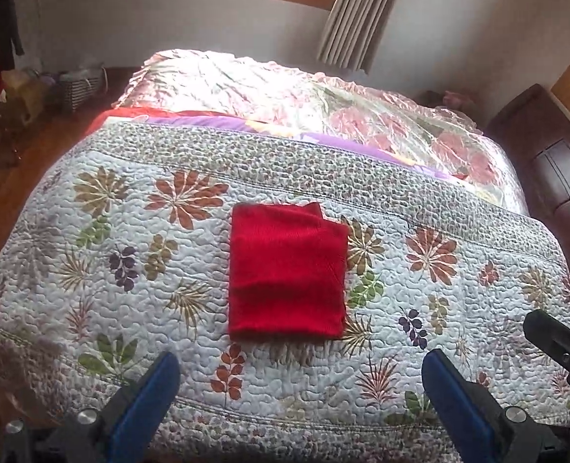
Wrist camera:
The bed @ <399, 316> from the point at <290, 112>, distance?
Around 952 mm.
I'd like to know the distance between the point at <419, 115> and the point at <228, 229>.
Around 1254 mm.
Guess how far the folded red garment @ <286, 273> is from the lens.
Around 569 mm.
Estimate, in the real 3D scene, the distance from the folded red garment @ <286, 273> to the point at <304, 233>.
Around 98 mm.
